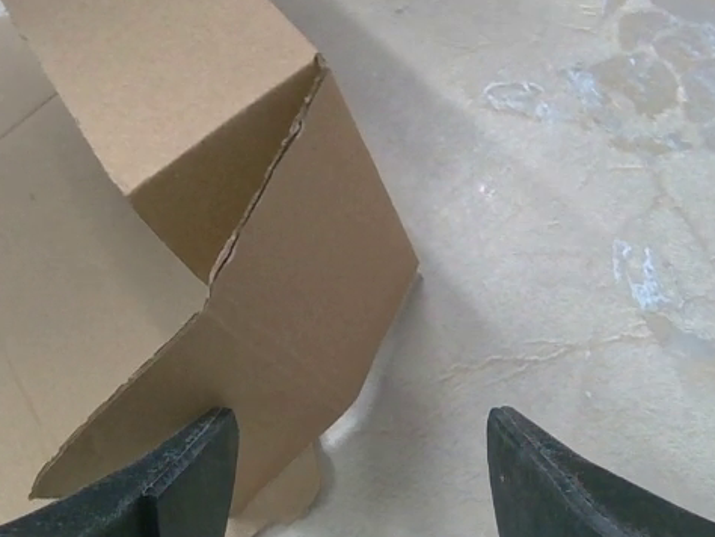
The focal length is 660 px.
(1) In which direction and by how much should the end effector translate sideways to align with the paper box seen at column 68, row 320? Use millimetres.
Solution: 111 mm left.
(2) What's the along-axis gap between the gripper tips and the paper box? Use millimetres.
Solution: ~82 mm.
